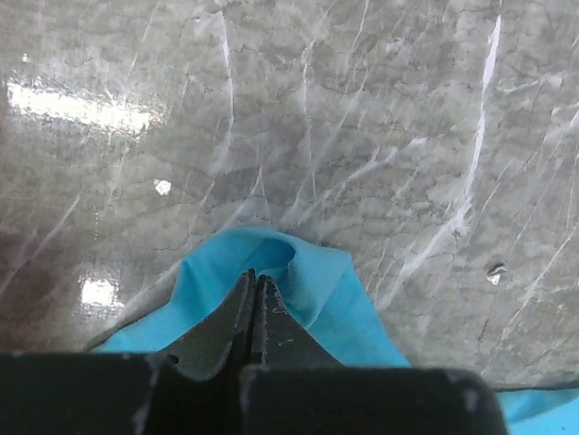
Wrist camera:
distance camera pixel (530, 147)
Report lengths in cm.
21.6 cm.
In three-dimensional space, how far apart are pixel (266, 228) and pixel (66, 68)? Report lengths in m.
I'd say 0.102 m.
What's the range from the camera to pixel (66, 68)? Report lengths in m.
Estimated at 0.159 m.
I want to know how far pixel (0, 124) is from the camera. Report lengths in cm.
Depth: 15.6 cm.
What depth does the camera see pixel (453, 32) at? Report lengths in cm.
I'd say 19.5 cm.
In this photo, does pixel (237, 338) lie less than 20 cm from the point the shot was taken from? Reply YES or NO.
YES
